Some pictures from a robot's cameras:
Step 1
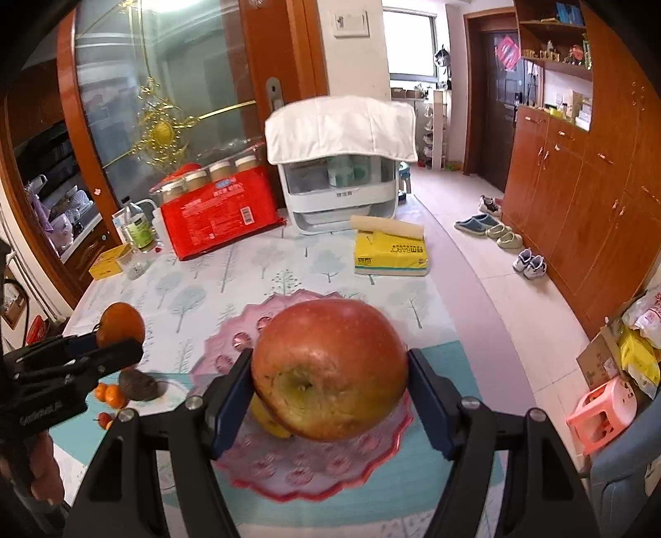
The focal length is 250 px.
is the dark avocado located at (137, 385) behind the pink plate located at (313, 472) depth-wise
yes
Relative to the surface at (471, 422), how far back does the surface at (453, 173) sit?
about 259.7 cm
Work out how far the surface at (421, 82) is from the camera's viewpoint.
about 218.0 cm
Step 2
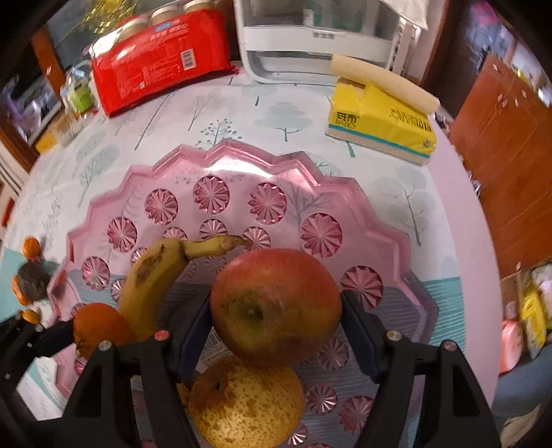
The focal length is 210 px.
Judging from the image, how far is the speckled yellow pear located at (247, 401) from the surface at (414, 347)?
about 8.0 cm
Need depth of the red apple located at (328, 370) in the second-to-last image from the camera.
about 8.2 cm
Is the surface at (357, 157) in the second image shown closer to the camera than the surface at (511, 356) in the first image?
yes
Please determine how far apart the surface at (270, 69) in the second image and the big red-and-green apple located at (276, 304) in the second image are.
about 36.6 cm
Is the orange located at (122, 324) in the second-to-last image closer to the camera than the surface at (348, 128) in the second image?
yes
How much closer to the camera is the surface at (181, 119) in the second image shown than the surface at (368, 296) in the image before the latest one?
17.4 cm
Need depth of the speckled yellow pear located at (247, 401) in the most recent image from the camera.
about 7.9 cm
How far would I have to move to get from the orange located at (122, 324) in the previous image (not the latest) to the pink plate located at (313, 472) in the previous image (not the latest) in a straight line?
about 22.9 cm
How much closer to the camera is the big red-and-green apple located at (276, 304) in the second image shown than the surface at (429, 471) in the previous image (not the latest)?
14.5 cm
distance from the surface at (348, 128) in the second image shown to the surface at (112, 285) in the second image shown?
about 28.8 cm
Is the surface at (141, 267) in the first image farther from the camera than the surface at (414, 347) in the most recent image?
yes
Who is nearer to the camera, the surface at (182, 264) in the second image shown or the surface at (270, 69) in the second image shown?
the surface at (182, 264) in the second image shown
